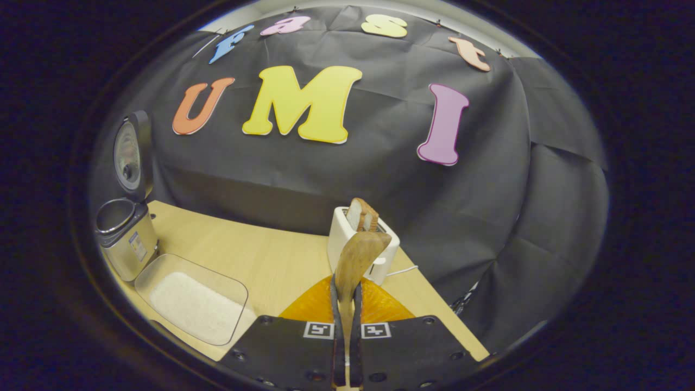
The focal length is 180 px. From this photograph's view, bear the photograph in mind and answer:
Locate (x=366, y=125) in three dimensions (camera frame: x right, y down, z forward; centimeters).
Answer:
(6.8, -28.6, 46.4)

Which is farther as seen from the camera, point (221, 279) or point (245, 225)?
point (245, 225)

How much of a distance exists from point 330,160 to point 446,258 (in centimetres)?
56.6

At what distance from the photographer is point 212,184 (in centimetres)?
53.2

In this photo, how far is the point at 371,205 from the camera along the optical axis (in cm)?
56.4

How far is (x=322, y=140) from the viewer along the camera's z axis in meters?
0.48

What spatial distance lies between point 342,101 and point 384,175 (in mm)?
292

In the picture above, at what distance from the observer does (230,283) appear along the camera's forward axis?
1.011ft

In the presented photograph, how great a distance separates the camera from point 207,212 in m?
0.58

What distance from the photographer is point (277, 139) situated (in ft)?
1.60

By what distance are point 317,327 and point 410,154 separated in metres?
0.54

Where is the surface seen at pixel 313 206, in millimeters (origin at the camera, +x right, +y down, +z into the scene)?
(-96, -21, 566)

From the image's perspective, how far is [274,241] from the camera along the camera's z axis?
531 millimetres

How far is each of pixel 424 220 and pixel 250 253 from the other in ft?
1.87

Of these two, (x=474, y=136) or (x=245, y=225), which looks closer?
(x=474, y=136)

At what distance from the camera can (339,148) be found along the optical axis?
49.3 cm

